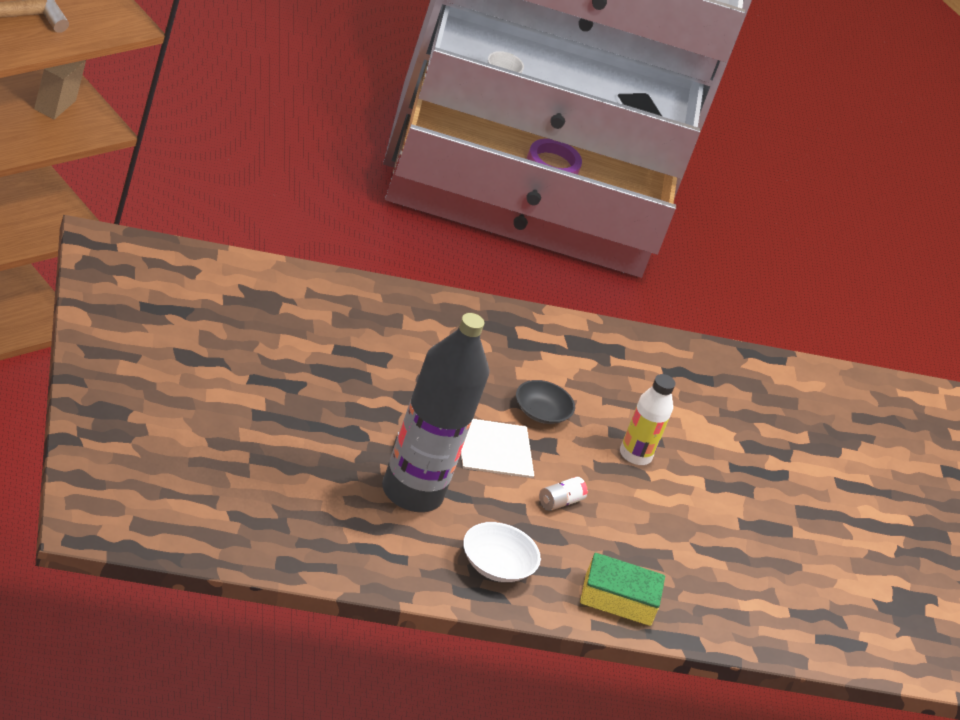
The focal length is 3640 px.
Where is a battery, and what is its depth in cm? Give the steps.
Location: (563, 493)
Edges: (540, 501), (585, 486)
Size in pixels = √((585 − 540)² + (501 − 486)²) = 47 px
Real size ≈ 6.9 cm
Distance = focal length × real size ÷ size in pixels = 3640 × 6.9 ÷ 47 = 534.4 cm
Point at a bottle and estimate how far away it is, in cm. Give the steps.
Location: (438, 419)
Edges: (410, 400), (471, 423)
Size in pixels = √((471 − 410)² + (423 − 400)²) = 65 px
Real size ≈ 8.7 cm
Distance = focal length × real size ÷ size in pixels = 3640 × 8.7 ÷ 65 = 487.2 cm
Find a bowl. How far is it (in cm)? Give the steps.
Location: (501, 552)
Edges: (466, 552), (538, 552)
Size in pixels = 538 − 466 = 72 px
Real size ≈ 9.8 cm
Distance = focal length × real size ÷ size in pixels = 3640 × 9.8 ÷ 72 = 495.4 cm
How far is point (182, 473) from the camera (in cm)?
489.2
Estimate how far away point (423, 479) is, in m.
4.922
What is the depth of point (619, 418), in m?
5.233
